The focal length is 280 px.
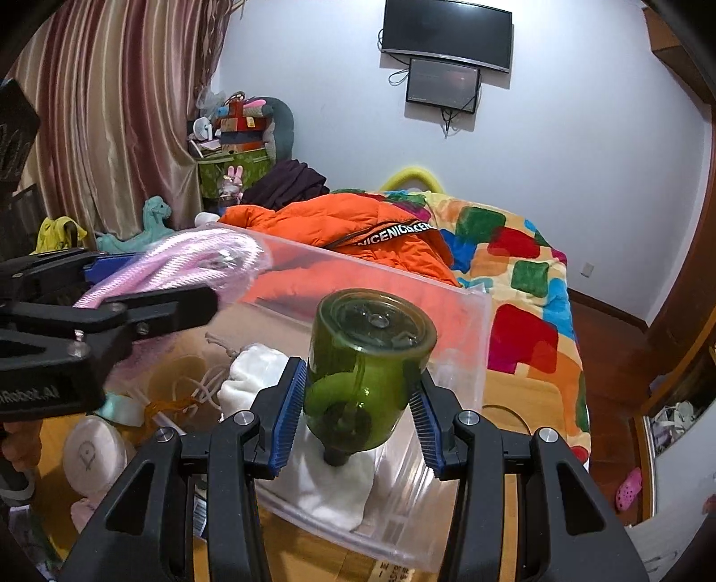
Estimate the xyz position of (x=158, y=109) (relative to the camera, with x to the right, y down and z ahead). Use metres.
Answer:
(-1.242, -1.205, 1.120)

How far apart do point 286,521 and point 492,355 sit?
1.422ft

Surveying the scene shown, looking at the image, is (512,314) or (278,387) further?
(512,314)

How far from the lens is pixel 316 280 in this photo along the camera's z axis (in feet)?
0.702

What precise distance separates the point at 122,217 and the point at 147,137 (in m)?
0.548

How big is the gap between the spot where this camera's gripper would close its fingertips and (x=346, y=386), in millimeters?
46

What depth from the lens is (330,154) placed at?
1.657m

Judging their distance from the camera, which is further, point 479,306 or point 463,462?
point 479,306

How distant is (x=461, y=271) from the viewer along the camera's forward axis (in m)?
0.707

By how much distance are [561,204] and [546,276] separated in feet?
3.976

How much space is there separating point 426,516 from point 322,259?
19.1cm

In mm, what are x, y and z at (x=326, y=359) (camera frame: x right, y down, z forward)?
(-8, 20, 87)

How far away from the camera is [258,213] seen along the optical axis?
1.472 ft

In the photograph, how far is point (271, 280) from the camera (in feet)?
0.776

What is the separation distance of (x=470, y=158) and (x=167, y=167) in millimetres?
1920

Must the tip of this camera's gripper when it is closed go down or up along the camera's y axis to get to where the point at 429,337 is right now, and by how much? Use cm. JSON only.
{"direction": "up", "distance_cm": 2.3}

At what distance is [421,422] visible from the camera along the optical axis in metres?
0.083

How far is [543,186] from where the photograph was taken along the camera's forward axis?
1.262m

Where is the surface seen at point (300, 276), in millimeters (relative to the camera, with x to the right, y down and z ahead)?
(-42, -17, 218)

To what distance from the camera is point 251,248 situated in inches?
5.25

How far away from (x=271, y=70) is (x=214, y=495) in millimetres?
2180

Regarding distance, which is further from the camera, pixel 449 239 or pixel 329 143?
pixel 329 143

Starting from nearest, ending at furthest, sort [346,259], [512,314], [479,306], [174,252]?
[174,252], [479,306], [346,259], [512,314]

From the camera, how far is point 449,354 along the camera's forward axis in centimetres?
19.4

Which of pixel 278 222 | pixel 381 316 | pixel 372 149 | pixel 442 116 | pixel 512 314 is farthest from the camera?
pixel 372 149

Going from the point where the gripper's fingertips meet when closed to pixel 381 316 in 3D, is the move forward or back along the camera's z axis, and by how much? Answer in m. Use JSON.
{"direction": "back", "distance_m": 0.038}

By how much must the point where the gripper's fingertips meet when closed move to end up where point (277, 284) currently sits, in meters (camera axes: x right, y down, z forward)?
(-0.067, -0.047, 0.107)
